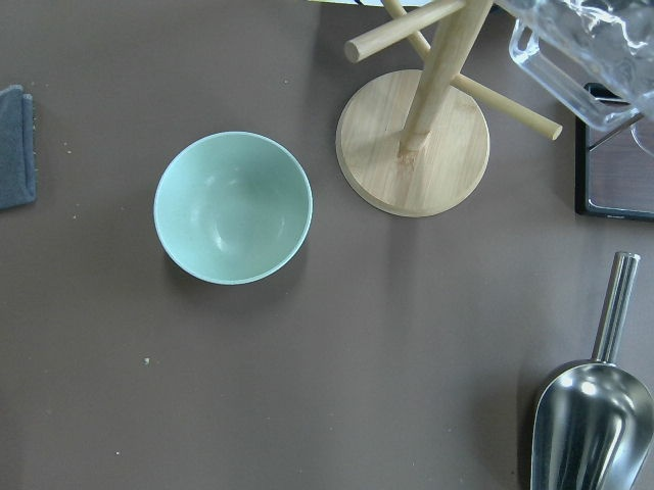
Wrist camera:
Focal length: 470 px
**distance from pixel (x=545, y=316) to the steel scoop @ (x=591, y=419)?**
They're about 0.093 meters apart.

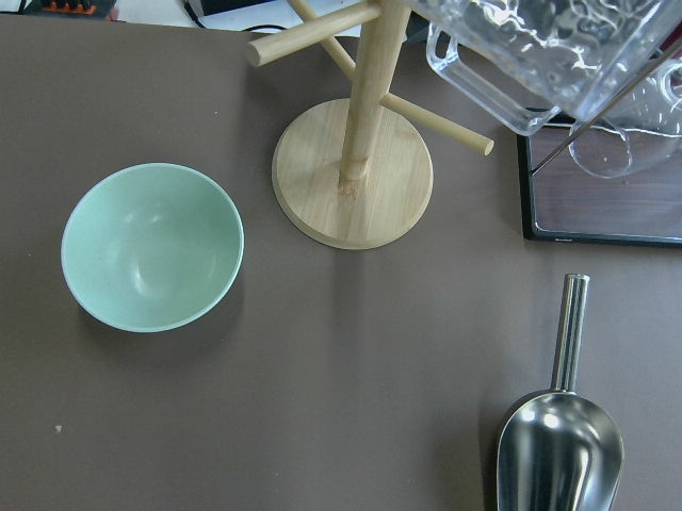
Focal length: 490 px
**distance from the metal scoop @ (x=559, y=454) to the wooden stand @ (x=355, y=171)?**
They're about 0.279 meters apart.

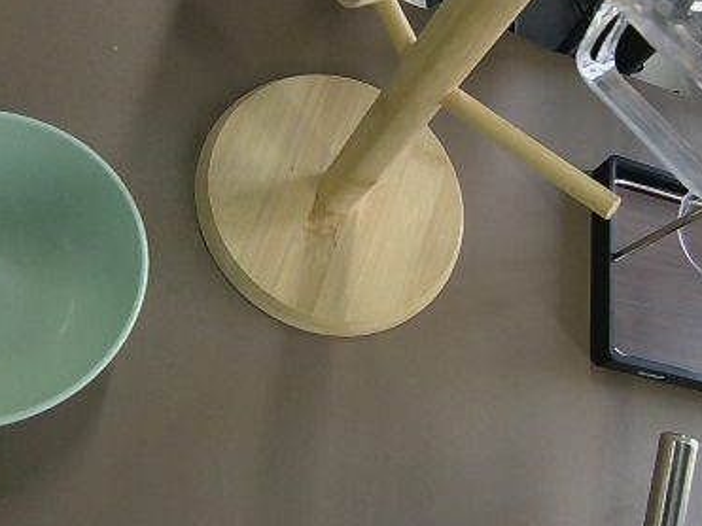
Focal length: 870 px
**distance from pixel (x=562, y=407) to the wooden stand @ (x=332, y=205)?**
They're about 0.169 meters apart.

